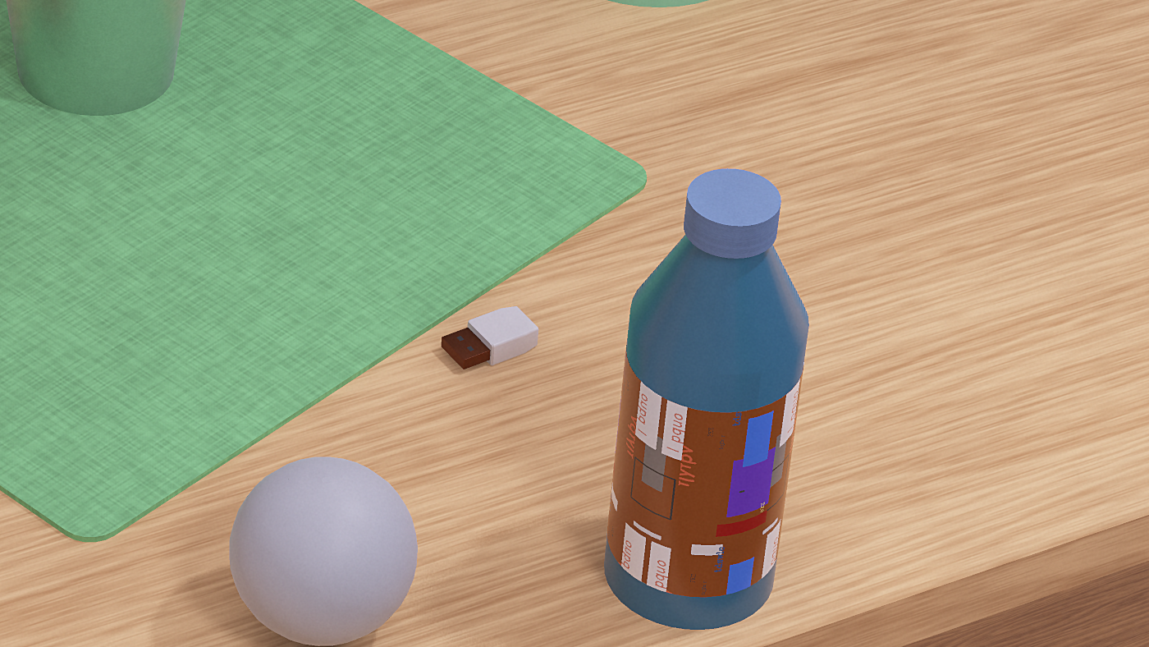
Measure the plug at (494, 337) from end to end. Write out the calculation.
Real span ≈ 3.4 cm
Endpoints: (449, 354), (533, 323)
Span in pixels = √((533 − 449)² + (354 − 323)²) = 90 px
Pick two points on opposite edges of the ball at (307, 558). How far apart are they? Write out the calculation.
Real span ≈ 6.1 cm
Endpoints: (238, 593), (407, 509)
Span in pixels = √((407 − 238)² + (593 − 509)²) = 189 px
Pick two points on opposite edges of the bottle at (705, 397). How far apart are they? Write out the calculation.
Real span ≈ 5.8 cm
Endpoints: (622, 387), (797, 410)
Span in pixels = √((797 − 622)² + (410 − 387)²) = 177 px
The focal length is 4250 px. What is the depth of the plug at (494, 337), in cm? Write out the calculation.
Distance = focal length × real span ÷ span in pixels = 4250 × 3.4 ÷ 90 = 160.6 cm
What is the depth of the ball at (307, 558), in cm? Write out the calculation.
Distance = focal length × real span ÷ span in pixels = 4250 × 6.1 ÷ 189 = 137.2 cm
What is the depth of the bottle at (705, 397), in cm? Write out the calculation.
Distance = focal length × real span ÷ span in pixels = 4250 × 5.8 ÷ 177 = 139.3 cm
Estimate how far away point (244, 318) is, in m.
1.533
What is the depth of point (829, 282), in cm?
157.9
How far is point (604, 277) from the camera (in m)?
1.571
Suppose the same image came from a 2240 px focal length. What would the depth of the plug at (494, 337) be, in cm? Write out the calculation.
Distance = focal length × real span ÷ span in pixels = 2240 × 3.4 ÷ 90 = 84.6 cm
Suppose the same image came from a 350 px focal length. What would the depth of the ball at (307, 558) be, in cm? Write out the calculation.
Distance = focal length × real span ÷ span in pixels = 350 × 6.1 ÷ 189 = 11.3 cm
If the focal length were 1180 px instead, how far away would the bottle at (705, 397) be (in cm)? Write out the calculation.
Distance = focal length × real span ÷ span in pixels = 1180 × 5.8 ÷ 177 = 38.7 cm
